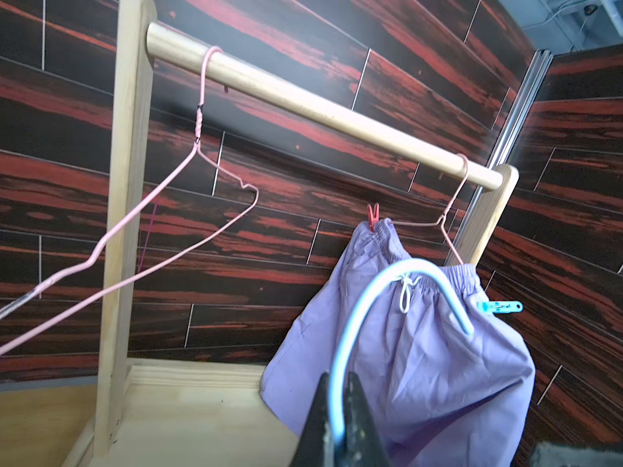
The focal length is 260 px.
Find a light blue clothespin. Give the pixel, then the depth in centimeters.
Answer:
[498,308], 31.8 centimeters

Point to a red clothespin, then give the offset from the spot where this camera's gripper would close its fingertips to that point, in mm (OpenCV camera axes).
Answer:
(372, 216), offset (120, -84, 439)

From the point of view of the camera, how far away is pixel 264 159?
0.508 metres

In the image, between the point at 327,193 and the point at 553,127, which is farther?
the point at 553,127

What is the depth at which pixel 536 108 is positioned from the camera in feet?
2.178

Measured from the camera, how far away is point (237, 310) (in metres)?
0.608

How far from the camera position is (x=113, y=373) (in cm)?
38.4

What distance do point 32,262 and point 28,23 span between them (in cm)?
30.7

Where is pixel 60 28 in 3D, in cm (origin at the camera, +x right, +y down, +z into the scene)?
(-31.4, -24.2, 36.5)

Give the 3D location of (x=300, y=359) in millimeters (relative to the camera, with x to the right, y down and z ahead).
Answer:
(-22, 258, 574)

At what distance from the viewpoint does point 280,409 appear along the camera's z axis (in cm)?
53.0

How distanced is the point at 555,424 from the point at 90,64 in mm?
1053

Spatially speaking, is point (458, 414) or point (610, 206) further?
point (610, 206)

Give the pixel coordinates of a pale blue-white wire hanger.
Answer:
(411, 263)

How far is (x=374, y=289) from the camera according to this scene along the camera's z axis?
0.092 meters

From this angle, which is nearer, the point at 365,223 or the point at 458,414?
the point at 458,414

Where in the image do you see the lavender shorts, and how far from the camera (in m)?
[417,363], 0.362 m

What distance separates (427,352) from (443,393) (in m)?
0.050

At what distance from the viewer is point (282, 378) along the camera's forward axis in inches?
21.76

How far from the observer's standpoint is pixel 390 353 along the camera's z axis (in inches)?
16.24

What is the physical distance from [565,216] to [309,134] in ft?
2.050
